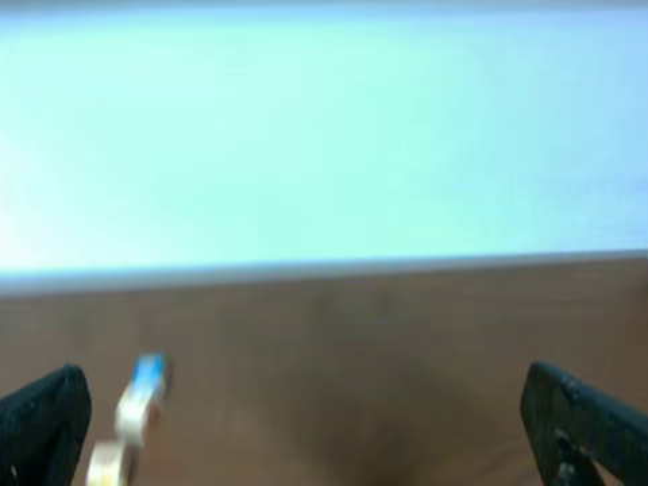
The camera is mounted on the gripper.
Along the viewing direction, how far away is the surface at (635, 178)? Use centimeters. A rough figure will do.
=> Approx. 64 centimetres
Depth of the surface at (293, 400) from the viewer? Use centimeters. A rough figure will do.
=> Approx. 52 centimetres
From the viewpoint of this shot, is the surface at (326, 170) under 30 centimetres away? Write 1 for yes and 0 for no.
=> 0
